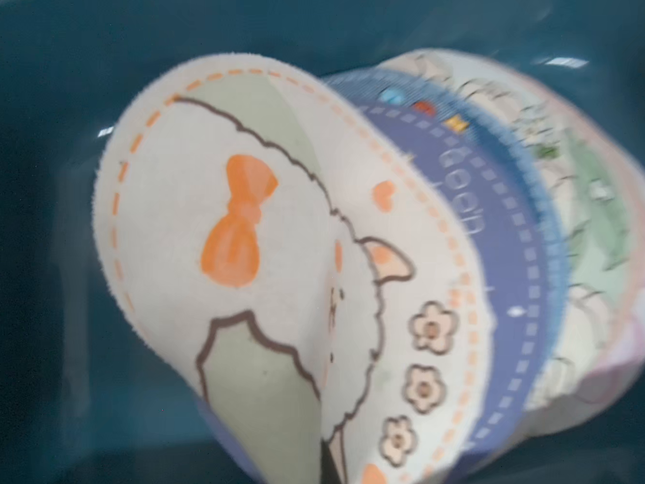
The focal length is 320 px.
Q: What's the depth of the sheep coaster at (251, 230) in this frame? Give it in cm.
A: ~9.0 centimetres
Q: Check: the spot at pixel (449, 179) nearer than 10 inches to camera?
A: Yep
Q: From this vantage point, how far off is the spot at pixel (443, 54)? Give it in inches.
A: ~7.1 inches
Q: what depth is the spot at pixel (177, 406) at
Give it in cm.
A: ~15.6 centimetres
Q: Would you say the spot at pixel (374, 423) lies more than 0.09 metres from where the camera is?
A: Yep
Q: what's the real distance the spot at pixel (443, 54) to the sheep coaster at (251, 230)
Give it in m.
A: ~0.151 metres
